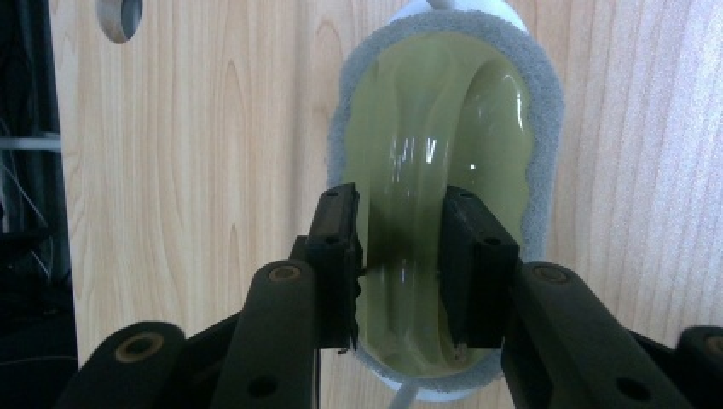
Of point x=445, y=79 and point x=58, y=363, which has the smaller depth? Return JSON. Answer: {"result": "point x=445, y=79"}
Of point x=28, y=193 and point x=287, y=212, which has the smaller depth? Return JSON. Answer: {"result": "point x=287, y=212"}
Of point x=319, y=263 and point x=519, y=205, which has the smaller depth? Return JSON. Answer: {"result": "point x=319, y=263"}
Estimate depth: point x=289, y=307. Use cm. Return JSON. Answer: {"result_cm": 6.3}
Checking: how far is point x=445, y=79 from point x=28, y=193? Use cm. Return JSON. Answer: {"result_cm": 199.2}
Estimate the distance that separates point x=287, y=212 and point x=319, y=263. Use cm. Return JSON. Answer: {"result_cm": 13.7}
